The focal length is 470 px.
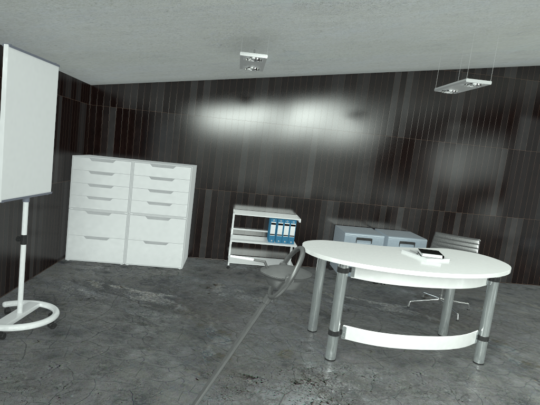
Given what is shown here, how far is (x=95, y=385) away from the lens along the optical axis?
8.80ft

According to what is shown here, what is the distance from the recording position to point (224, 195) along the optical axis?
5.81 metres

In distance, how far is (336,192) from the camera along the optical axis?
590 cm

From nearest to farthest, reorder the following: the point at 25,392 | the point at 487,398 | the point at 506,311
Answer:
the point at 25,392
the point at 487,398
the point at 506,311

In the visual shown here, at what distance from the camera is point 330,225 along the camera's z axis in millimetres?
5955

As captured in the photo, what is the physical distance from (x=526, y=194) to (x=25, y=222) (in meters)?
5.78

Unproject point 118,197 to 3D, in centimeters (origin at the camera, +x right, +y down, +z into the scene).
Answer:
(-166, -5, 513)

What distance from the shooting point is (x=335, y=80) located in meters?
5.75

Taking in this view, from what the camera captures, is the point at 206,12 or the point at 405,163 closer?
the point at 206,12

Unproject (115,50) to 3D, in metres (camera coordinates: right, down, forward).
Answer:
(-1.27, -1.24, 3.84)

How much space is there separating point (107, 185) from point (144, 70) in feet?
5.24

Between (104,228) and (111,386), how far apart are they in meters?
2.76

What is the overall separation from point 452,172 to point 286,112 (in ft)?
7.42

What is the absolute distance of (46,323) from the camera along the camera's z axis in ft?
10.7

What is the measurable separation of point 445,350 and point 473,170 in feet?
9.94

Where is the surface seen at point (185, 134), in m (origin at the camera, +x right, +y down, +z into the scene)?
(-1.02, -0.83, 5.69)

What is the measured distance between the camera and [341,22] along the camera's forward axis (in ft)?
11.0

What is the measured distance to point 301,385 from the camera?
2923 mm

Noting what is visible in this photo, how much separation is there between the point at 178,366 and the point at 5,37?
100.0 inches

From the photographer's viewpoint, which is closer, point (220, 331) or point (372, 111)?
point (220, 331)

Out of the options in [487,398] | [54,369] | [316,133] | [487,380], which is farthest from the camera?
[316,133]

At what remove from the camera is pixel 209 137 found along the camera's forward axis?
18.7ft

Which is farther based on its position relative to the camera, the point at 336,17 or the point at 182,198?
the point at 182,198
